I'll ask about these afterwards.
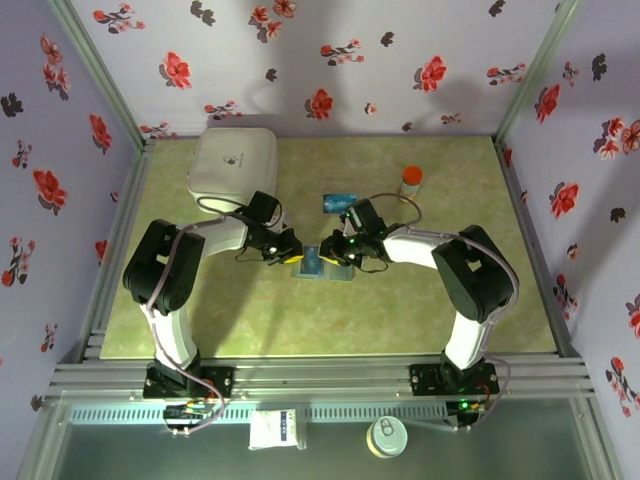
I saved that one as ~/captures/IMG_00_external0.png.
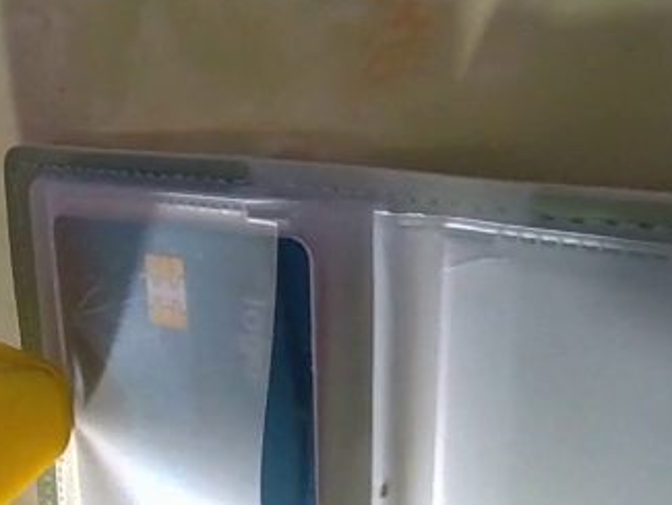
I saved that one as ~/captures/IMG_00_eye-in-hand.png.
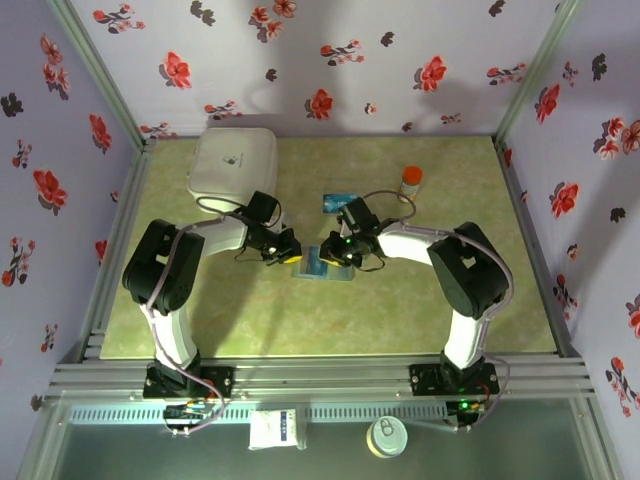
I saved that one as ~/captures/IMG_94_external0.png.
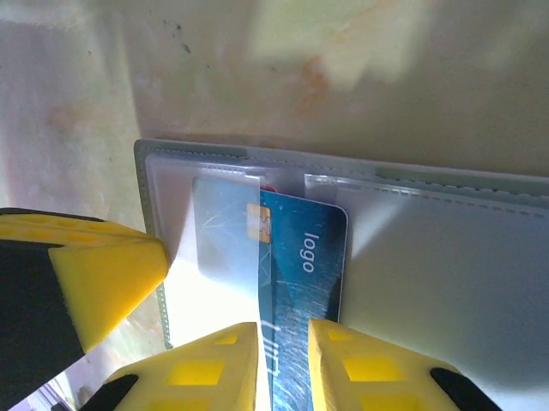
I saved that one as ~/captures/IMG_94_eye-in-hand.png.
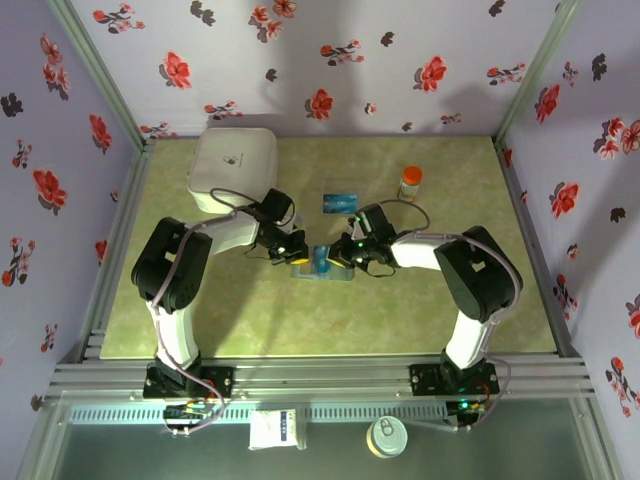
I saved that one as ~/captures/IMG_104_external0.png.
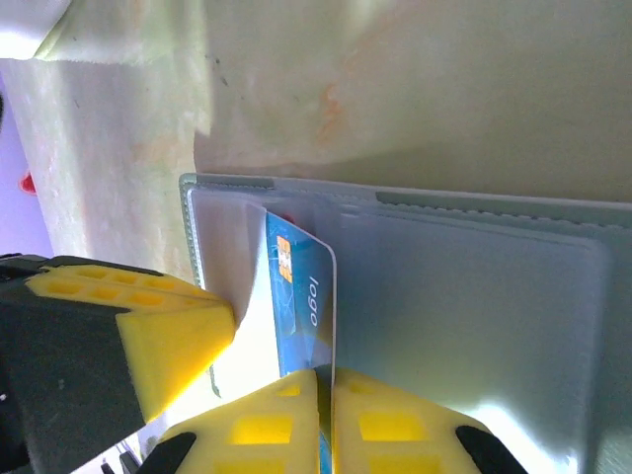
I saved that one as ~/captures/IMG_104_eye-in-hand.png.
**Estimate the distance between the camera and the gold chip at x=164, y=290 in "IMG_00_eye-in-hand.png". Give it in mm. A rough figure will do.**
about 120 mm

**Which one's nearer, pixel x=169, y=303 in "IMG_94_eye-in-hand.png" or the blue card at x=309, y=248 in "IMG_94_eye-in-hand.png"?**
the blue card at x=309, y=248 in "IMG_94_eye-in-hand.png"

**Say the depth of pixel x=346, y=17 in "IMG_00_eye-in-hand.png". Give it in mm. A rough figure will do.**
about 104 mm

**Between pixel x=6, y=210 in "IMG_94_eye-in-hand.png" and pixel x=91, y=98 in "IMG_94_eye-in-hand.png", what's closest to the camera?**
pixel x=6, y=210 in "IMG_94_eye-in-hand.png"

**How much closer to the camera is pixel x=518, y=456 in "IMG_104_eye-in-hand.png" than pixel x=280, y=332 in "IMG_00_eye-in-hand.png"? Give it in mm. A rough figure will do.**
29 mm

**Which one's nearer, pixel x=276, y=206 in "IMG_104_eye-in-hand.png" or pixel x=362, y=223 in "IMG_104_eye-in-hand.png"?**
pixel x=362, y=223 in "IMG_104_eye-in-hand.png"

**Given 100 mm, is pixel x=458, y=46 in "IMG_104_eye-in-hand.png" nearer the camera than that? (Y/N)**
Y

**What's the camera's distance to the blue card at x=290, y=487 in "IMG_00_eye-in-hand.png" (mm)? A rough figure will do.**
about 112 mm

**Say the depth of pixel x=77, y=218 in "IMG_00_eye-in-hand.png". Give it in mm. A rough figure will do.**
about 133 mm

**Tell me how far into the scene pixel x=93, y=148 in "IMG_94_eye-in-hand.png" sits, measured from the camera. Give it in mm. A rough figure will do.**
about 169 mm

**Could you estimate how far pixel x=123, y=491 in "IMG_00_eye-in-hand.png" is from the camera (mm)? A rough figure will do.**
about 138 mm

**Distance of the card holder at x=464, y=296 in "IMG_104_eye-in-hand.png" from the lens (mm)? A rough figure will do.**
about 79 mm

